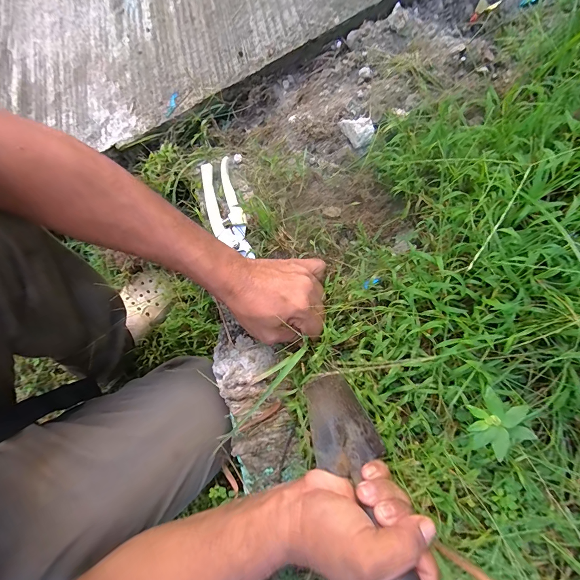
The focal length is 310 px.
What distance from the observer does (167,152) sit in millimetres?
477

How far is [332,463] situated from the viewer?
0.964 ft

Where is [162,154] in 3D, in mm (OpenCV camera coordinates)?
(-196, -208, 478)

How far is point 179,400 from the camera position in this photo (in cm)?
37.3

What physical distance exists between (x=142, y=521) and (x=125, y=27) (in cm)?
75.0

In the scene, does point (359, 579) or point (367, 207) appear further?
point (367, 207)

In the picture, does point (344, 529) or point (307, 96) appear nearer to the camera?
point (344, 529)

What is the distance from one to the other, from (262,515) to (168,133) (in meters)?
0.520

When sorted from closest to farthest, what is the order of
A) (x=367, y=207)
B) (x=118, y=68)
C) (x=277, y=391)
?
(x=277, y=391), (x=367, y=207), (x=118, y=68)

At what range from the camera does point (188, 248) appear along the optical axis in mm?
281

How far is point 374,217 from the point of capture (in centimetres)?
39.5

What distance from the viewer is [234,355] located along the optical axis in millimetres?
357

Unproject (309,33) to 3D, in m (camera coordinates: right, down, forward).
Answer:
(0.028, -0.359, 0.436)

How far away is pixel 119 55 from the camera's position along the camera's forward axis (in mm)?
540

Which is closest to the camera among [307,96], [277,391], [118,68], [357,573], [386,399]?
[357,573]

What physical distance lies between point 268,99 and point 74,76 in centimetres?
38.1

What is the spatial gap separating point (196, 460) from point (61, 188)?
312 mm

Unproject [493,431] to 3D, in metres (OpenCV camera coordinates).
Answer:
(0.161, 0.112, 0.248)

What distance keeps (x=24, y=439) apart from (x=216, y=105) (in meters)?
0.488

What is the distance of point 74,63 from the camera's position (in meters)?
0.572

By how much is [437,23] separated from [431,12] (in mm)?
17

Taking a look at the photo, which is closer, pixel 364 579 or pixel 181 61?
pixel 364 579

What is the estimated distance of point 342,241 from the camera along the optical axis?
39.9cm
